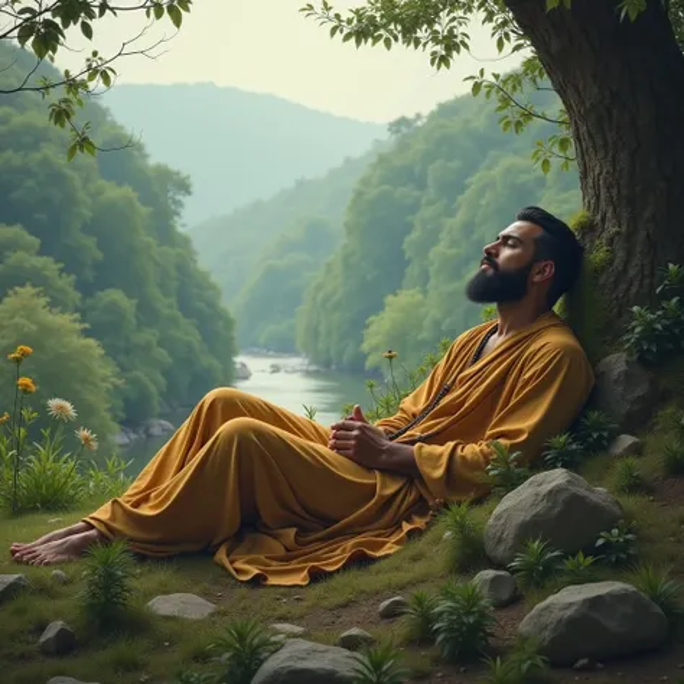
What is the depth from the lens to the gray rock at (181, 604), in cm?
552.7
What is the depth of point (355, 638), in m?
4.902
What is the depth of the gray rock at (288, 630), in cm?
510.7
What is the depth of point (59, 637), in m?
5.090
